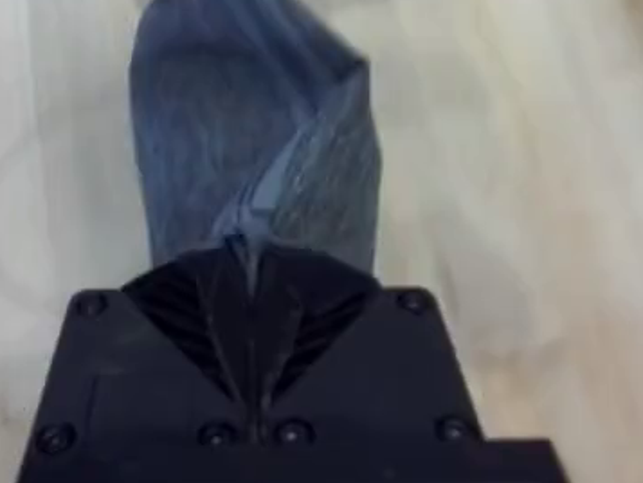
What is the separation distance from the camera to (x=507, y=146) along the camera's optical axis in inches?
13.25

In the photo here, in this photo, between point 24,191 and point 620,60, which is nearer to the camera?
point 24,191

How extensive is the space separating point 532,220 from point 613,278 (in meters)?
0.044

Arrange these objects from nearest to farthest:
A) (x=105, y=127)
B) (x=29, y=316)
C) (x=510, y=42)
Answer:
(x=29, y=316)
(x=105, y=127)
(x=510, y=42)

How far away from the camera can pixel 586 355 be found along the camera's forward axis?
12.39 inches

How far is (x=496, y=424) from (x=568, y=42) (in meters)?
0.198

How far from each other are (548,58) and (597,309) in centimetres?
13.0

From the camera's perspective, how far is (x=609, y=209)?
33.3 cm

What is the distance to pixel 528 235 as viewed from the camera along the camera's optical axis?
0.326 meters

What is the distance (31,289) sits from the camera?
11.82 inches

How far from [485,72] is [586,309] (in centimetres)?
12.6

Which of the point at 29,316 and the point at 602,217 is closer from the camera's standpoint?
the point at 29,316

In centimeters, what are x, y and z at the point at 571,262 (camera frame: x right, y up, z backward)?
(11.6, -0.9, -32.5)

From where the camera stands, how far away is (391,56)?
0.344m

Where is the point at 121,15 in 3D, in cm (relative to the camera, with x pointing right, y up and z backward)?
(-10.7, 12.1, -33.7)

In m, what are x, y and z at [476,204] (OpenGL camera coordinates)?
(0.074, 0.018, -0.328)

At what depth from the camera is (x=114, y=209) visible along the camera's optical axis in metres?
0.312

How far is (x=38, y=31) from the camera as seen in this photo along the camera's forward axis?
1.087ft

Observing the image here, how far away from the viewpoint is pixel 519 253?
32.4cm

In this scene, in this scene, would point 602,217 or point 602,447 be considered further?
point 602,217

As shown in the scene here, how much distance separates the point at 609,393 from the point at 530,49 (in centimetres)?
17.3

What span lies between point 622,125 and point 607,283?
82 mm

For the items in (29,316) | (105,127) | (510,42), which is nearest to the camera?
(29,316)
